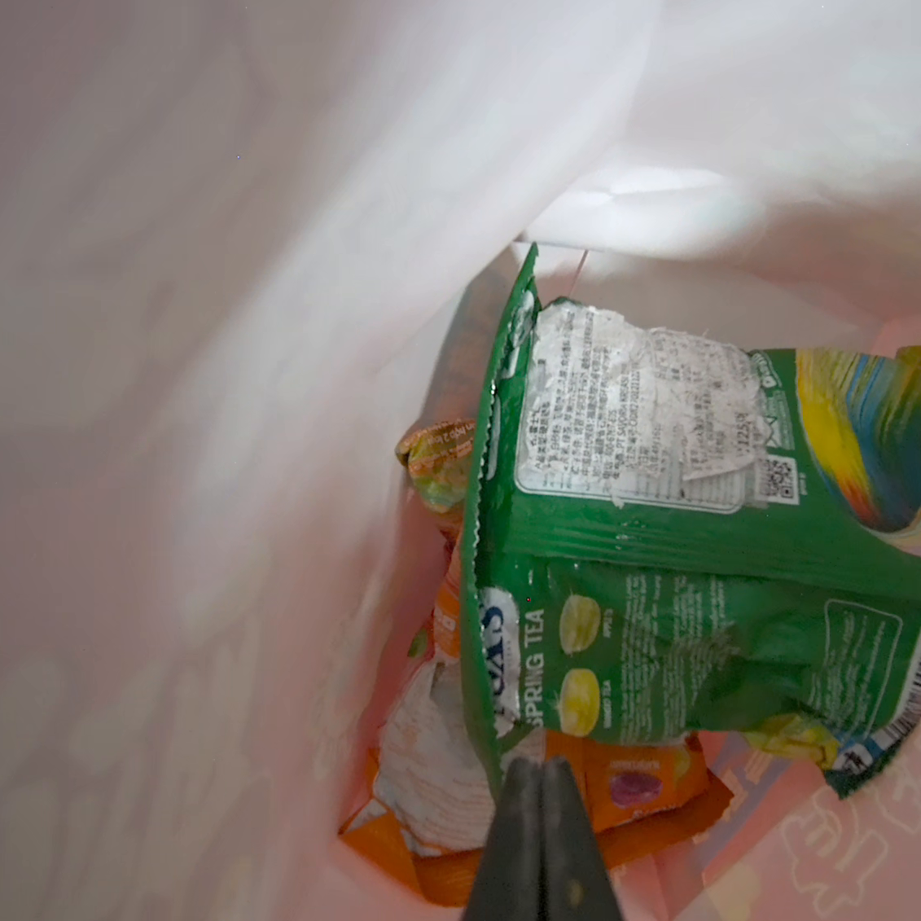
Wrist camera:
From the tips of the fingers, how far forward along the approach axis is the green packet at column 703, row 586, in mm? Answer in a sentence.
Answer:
The green packet at column 703, row 586 lies ahead of the gripper tips, along the gripper axis, by 55 mm.
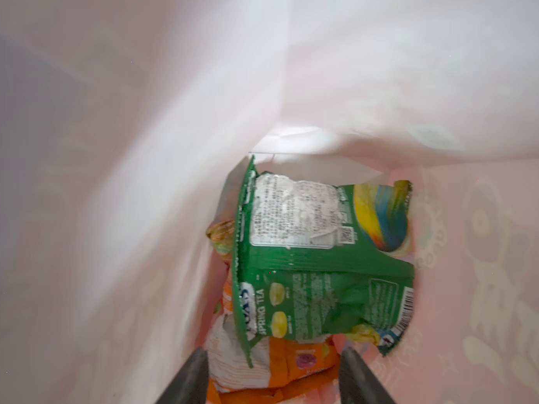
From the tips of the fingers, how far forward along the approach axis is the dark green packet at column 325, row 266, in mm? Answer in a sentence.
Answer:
The dark green packet at column 325, row 266 lies ahead of the gripper tips, along the gripper axis, by 86 mm.
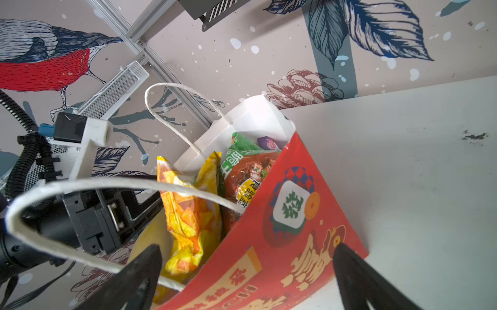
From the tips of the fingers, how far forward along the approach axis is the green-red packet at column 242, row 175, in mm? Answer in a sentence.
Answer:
The green-red packet at column 242, row 175 lies ahead of the gripper tips, along the gripper axis, by 74 mm.
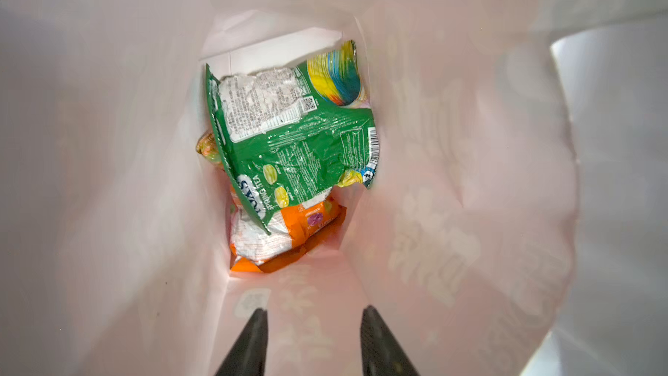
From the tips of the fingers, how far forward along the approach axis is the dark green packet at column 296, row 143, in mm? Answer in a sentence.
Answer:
The dark green packet at column 296, row 143 lies ahead of the gripper tips, along the gripper axis, by 146 mm.
